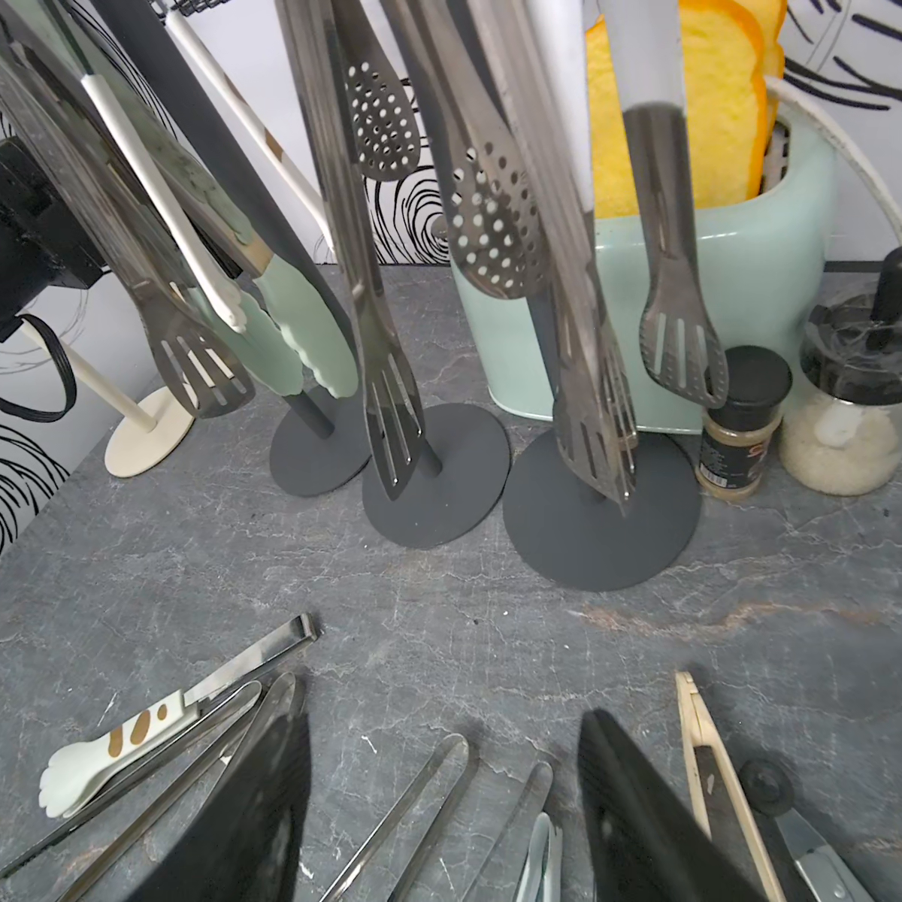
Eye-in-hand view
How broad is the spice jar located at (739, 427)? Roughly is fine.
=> 4 centimetres
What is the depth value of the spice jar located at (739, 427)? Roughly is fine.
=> 28 centimetres
